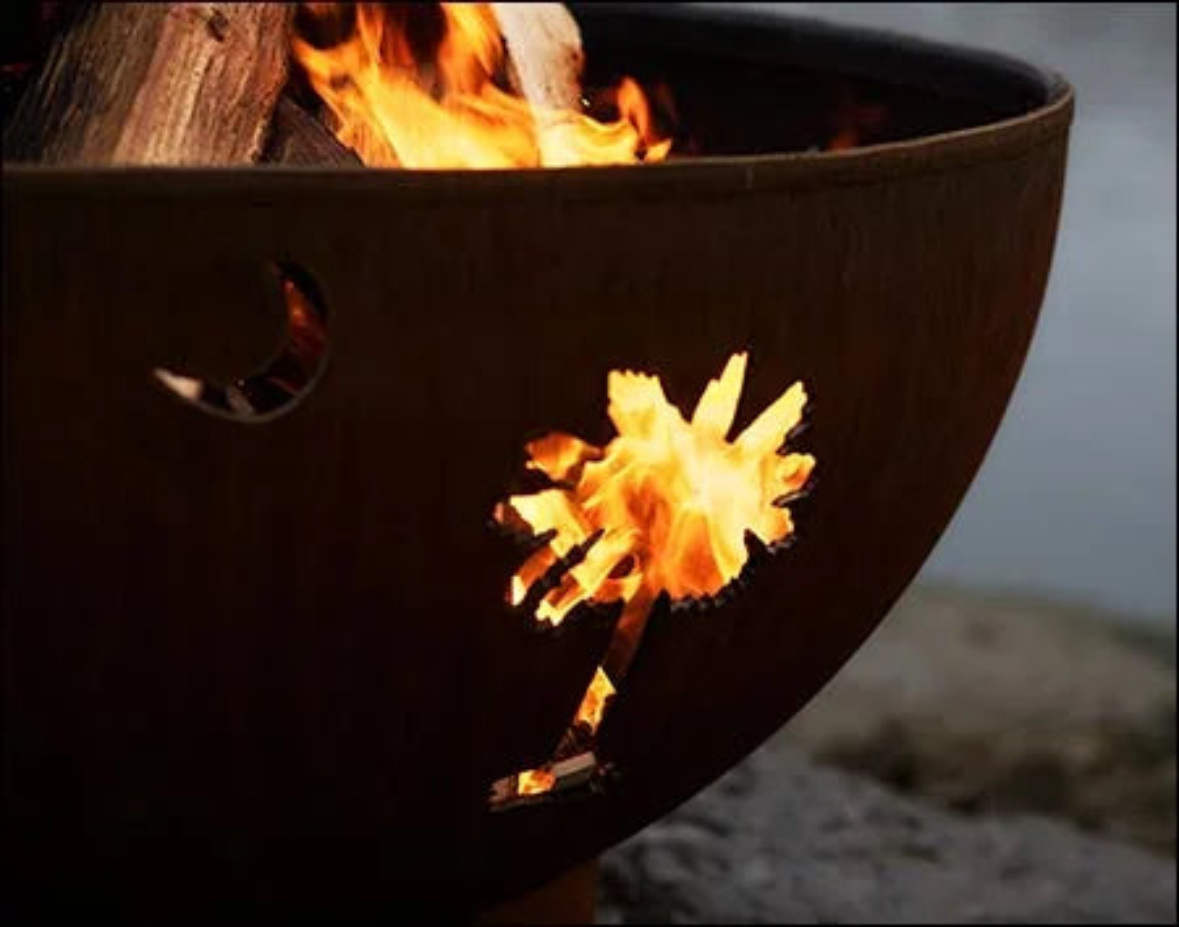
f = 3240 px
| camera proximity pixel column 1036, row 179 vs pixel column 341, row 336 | Pixel column 341, row 336 |
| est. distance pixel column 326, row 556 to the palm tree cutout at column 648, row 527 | 0.20 metres |
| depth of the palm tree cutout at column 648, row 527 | 1.59 metres |
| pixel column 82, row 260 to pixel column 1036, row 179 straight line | 0.55 metres |
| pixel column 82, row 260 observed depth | 1.40 metres |
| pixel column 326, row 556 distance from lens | 1.47 metres |
